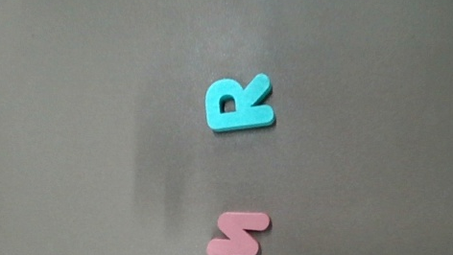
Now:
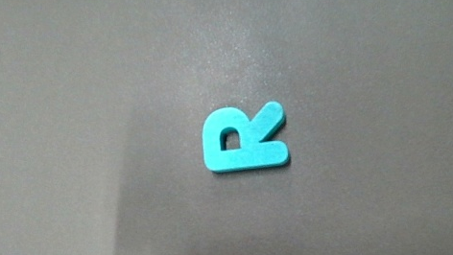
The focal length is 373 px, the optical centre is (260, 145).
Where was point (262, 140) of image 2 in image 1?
[253, 104]
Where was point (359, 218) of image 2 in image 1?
[330, 166]
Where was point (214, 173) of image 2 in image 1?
[214, 132]
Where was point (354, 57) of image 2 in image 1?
[327, 38]
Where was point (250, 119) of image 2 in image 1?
[243, 88]
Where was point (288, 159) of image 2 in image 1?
[274, 120]
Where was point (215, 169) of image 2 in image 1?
[215, 128]
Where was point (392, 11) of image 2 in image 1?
[357, 1]
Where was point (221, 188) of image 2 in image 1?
[220, 144]
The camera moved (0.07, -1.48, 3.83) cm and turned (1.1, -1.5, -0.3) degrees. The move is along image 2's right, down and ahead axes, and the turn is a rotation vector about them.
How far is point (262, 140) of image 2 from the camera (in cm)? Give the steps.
In image 1: (253, 104)
Lens distortion: small
With the camera's turn undone = (253, 104) rotated by (-1.1, 1.5, 0.3) degrees = (263, 111)
Parallax in y = 111 - 140 = -29 px
Pixels from centre = 111 - 145 = -34 px
Depth = (focal length * move down - pixels from centre * move ahead) / parallax = (373 * (-1.48) - (-34) * 3.83) / (-29) = (-552.04 - (-130.22)) / (-29) = -421.82 / (-29) = 14.5 cm
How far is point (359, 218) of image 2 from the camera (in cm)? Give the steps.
In image 1: (330, 166)
Lens distortion: small
With the camera's turn undone = (330, 166) rotated by (-1.1, 1.5, 0.3) degrees = (340, 174)
Parallax in y = 174 - 218 = -44 px
Pixels from centre = 174 - 145 = 29 px
Depth = (focal length * move down - pixels from centre * move ahead) / parallax = (373 * (-1.48) - 29 * 3.83) / (-44) = (-552.04 - 111.07) / (-44) = -663.11 / (-44) = 15.1 cm
